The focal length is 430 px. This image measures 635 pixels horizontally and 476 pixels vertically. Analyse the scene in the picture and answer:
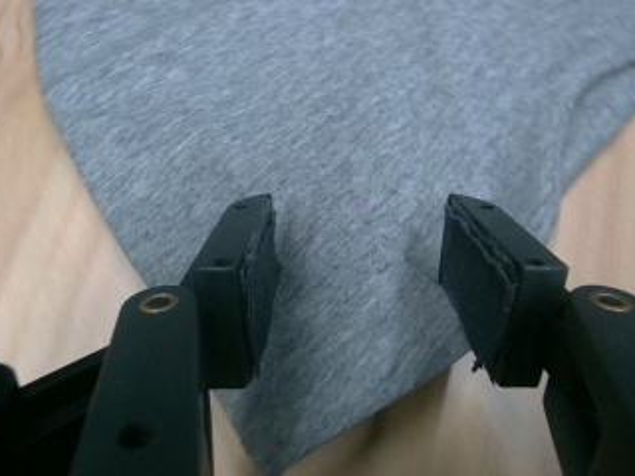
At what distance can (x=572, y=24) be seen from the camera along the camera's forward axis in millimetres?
141

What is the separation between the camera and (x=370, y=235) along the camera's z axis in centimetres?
10.3

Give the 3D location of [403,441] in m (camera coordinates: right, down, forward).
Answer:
(0.019, 0.045, 0.095)

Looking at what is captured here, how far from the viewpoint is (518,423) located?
0.314ft

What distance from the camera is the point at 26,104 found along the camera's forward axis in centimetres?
13.2

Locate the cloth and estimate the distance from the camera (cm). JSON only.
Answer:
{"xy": [356, 118], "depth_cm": 11.7}

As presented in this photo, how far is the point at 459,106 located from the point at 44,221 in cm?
11.7

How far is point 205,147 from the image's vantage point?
0.11m

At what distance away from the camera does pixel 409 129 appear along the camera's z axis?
115 millimetres

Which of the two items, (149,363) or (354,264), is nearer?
(149,363)

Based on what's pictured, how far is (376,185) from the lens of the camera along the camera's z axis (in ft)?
0.36

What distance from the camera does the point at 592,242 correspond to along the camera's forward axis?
11.4cm

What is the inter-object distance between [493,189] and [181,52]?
99 mm

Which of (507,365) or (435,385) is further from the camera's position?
(435,385)

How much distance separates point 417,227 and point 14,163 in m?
0.11

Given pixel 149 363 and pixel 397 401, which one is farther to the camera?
pixel 397 401

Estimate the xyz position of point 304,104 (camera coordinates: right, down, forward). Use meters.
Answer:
(-0.004, -0.037, 0.120)

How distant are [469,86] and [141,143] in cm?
9.3
